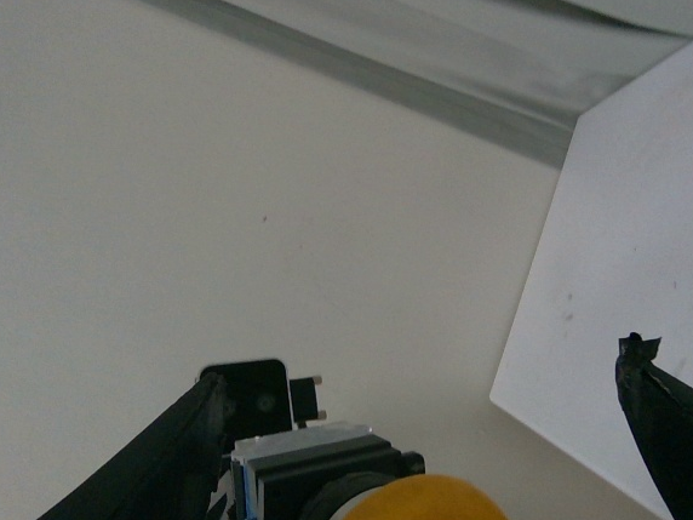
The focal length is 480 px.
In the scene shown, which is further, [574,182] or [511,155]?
[511,155]

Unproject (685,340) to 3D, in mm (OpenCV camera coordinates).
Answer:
(284, 67, 390)

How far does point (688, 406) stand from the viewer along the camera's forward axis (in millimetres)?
78

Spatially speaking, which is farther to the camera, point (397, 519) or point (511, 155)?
point (511, 155)

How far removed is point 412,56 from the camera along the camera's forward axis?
26.89 inches

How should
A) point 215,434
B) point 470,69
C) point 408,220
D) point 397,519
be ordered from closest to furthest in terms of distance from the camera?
point 397,519 → point 215,434 → point 470,69 → point 408,220

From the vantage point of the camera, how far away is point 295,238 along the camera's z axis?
74.1 cm

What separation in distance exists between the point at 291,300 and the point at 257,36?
39.6cm

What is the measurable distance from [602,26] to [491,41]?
0.129 metres

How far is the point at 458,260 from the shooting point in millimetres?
757

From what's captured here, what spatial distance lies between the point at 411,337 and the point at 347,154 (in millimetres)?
301

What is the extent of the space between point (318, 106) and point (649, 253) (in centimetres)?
48.9

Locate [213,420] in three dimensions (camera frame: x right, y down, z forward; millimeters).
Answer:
(-26, 31, 95)

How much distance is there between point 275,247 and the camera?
29.11 inches

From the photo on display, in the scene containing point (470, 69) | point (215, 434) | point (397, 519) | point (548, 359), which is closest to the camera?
point (397, 519)

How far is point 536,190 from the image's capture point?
75.8 centimetres

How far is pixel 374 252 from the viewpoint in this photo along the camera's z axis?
0.749 m

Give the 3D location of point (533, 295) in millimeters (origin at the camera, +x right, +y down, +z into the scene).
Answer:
(278, 52, 705)

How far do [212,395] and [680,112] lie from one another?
1.908ft

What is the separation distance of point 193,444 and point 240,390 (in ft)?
0.487

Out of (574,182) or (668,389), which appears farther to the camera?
(574,182)

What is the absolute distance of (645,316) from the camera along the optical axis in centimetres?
44.9

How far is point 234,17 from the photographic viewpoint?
71.9 cm
